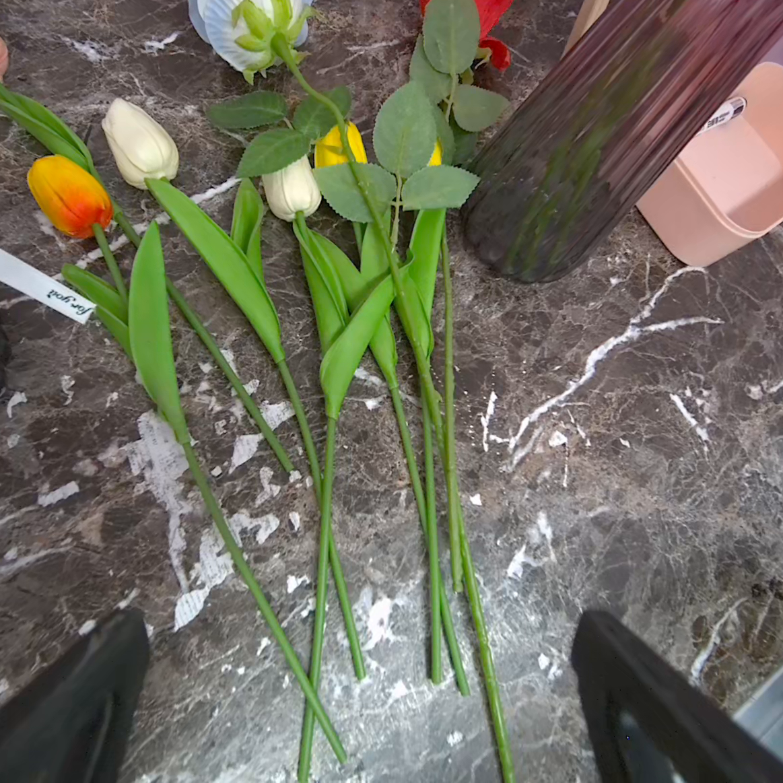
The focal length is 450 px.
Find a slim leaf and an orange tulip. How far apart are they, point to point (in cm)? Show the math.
Slim leaf: at (250, 111), depth: about 29.3 cm
Orange tulip: at (71, 195), depth: about 24.2 cm
Offset across the image: about 10.9 cm
Depth offset = 29.3 - 24.2 = 5.1 cm
Total distance = sqrt(offset across the image^2 + depth offset^2) = sqrt(10.9^2 + 5.1^2) = 12.0 cm
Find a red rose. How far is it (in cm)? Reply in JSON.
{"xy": [488, 7], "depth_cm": 33.6}
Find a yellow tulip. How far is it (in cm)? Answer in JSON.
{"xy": [330, 155], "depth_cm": 28.5}
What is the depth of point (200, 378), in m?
0.261
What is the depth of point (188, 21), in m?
0.329
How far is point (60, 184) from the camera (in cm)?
24.2
